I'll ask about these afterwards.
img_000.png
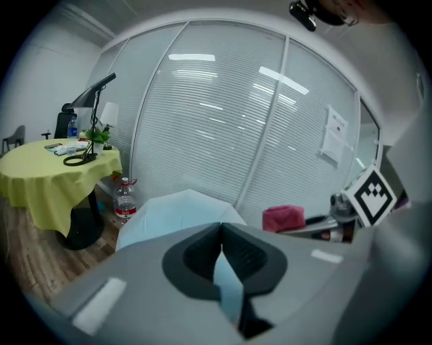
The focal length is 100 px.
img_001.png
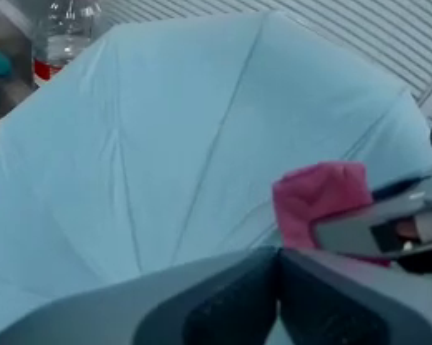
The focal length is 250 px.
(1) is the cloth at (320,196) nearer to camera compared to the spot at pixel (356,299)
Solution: no
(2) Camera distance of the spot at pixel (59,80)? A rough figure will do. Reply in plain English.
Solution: I'd estimate 33 centimeters.
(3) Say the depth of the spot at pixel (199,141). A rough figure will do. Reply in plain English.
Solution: 26 centimeters or so.
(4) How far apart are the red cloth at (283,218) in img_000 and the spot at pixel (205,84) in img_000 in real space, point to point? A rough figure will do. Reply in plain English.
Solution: Roughly 101 centimeters in a straight line.
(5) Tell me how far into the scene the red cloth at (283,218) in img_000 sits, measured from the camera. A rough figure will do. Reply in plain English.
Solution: 15 centimeters or so.
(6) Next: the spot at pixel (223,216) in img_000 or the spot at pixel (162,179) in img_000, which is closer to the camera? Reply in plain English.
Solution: Closer: the spot at pixel (223,216) in img_000
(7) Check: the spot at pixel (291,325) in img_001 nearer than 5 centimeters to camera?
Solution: no
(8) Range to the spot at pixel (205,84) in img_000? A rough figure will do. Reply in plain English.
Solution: Depth: 70 centimeters.
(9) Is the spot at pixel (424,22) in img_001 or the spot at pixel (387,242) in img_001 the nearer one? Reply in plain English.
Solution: The spot at pixel (387,242) in img_001, it seems.
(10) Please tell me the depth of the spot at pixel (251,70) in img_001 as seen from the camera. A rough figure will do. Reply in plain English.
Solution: 29 centimeters from the camera.
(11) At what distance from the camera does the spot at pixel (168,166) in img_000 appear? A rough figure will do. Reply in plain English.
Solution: Roughly 90 centimeters.
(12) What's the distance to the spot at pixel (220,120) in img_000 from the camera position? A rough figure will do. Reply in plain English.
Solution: I'd say 77 centimeters.
